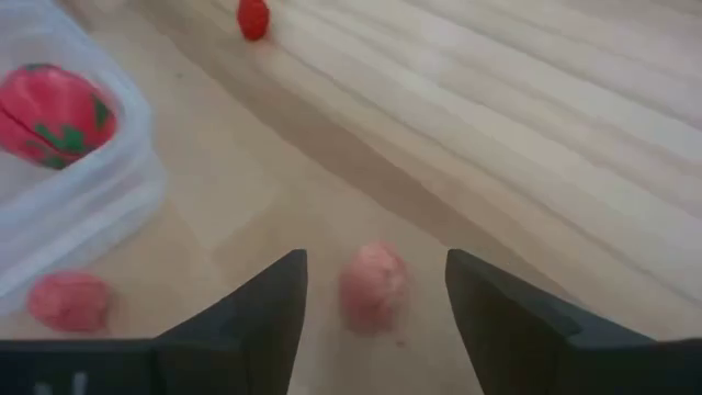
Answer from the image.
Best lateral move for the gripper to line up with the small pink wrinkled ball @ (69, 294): left.
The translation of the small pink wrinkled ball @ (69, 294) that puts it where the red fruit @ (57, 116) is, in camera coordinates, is 3.0 centimeters to the left, 7.5 centimeters up and 3.1 centimeters forward.
